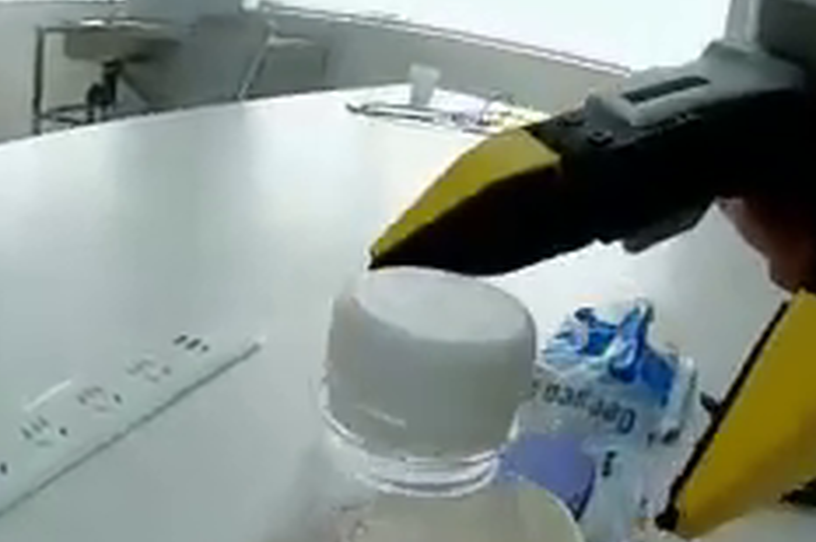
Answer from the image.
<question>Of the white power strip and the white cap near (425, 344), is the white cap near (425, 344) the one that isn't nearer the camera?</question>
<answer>no</answer>
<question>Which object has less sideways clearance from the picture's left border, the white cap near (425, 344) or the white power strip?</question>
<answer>the white power strip</answer>
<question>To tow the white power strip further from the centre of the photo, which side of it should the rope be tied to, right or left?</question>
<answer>left</answer>
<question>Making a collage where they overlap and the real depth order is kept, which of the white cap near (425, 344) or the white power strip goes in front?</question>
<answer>the white cap</answer>
